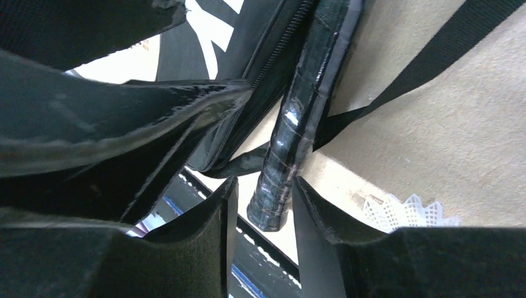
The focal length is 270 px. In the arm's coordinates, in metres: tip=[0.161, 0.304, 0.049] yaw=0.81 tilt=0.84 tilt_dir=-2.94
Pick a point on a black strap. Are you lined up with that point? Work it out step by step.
Black strap: pixel (479, 15)
Where the gripper would land if lowered vertically: (282, 170)
Offset right in the image ≈ 0.071 m
Offset up in the image ≈ 0.082 m
Image right, in the arm's axes = (cos(yaw), sin(yaw)) = (cos(0.81), sin(0.81)) = (0.689, 0.724)
Image up, in the arm's axes = (-sin(yaw), cos(yaw)) = (-0.724, 0.689)
Move = offset right · image right + offset up · image up = 0.071 · (0.689, 0.724) + 0.082 · (-0.724, 0.689) = (-0.010, 0.108) m
New position = tip + move = (0.161, 0.304) + (-0.010, 0.108) = (0.151, 0.412) m
Distance to move = √((-0.010)² + 0.108²) = 0.108 m
Lined up (within 0.02 m)? 0.108 ≥ 0.02, so no
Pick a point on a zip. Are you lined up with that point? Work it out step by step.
Zip: pixel (296, 22)
Where the gripper would land if lowered vertically: (282, 170)
Offset right in the image ≈ 0.008 m
Offset up in the image ≈ 0.079 m
Image right, in the arm's axes = (cos(yaw), sin(yaw)) = (cos(0.81), sin(0.81)) = (0.689, 0.724)
Image up, in the arm's axes = (-sin(yaw), cos(yaw)) = (-0.724, 0.689)
Move = offset right · image right + offset up · image up = 0.008 · (0.689, 0.724) + 0.079 · (-0.724, 0.689) = (-0.052, 0.060) m
New position = tip + move = (0.161, 0.304) + (-0.052, 0.060) = (0.109, 0.364) m
Distance to move = √((-0.052)² + 0.060²) = 0.079 m
Lined up (within 0.02 m)? 0.079 ≥ 0.02, so no
